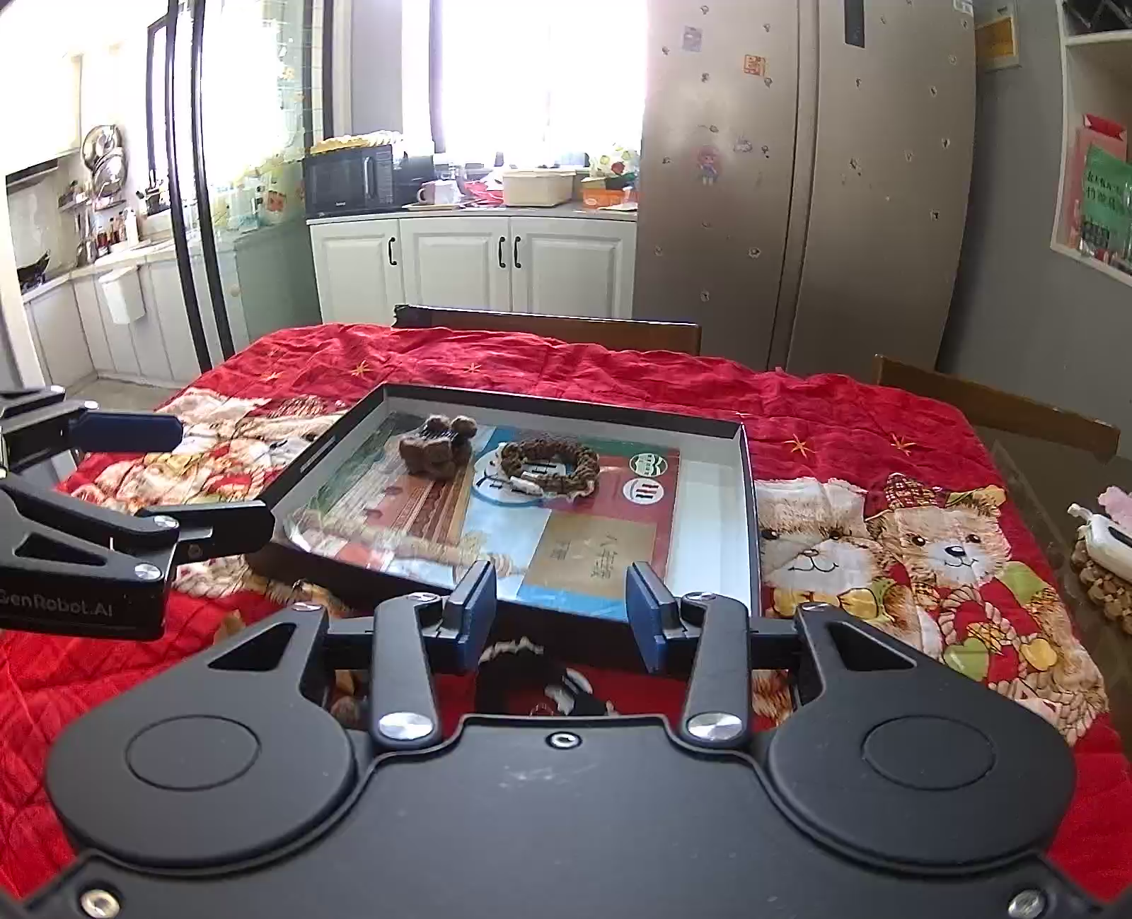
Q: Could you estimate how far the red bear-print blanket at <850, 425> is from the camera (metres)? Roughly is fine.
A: I'd say 0.48 m.
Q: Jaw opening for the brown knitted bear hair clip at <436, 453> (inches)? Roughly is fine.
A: Maybe 2 in.
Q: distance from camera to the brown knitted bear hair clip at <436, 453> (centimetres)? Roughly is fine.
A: 38 cm.
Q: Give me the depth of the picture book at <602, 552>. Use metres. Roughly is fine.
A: Somewhere near 0.33 m.
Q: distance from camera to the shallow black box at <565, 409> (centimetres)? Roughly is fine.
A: Around 44 cm.
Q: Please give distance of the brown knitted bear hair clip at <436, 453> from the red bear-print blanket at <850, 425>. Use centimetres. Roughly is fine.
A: I get 40 cm.
